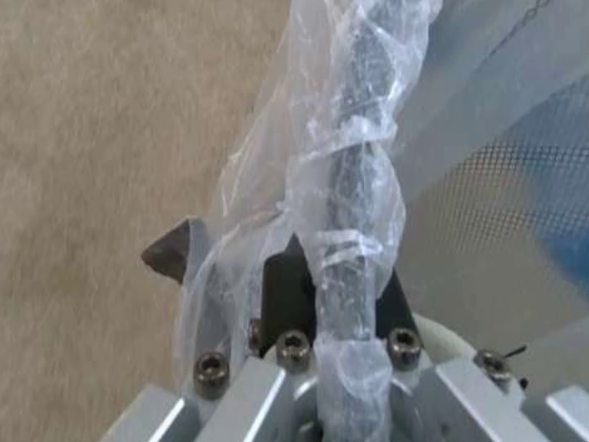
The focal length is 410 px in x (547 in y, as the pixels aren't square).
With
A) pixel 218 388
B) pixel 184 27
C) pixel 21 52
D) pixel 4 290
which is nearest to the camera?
pixel 218 388

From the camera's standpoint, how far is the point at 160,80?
463mm

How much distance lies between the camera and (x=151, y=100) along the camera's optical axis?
17.83 inches

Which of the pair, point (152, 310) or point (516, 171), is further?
point (152, 310)

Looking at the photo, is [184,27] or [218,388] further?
[184,27]

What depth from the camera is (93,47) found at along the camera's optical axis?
45.6cm

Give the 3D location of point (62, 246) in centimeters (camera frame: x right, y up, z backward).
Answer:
(-22.1, -1.8, -38.0)

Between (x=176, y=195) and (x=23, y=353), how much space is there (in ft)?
0.577

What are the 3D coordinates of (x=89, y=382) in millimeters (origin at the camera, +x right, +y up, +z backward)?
(-181, -108, -349)

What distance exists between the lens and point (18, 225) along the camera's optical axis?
1.236 ft

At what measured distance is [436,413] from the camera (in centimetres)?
8.5

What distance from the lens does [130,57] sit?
463 mm

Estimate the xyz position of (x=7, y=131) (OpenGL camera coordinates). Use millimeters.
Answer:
(-289, 67, -402)

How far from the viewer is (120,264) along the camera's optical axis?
15.29 inches

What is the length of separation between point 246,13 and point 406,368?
488 mm

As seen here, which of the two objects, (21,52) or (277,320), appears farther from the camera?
(21,52)

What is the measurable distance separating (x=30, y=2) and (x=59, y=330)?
28.9 cm

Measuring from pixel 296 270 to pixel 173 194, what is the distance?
330 mm

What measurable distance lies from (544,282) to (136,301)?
1.080ft

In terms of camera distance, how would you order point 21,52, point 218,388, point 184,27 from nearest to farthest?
point 218,388 → point 21,52 → point 184,27

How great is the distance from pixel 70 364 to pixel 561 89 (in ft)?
1.265

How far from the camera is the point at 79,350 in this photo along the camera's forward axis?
0.356m

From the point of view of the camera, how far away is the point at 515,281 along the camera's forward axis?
238mm
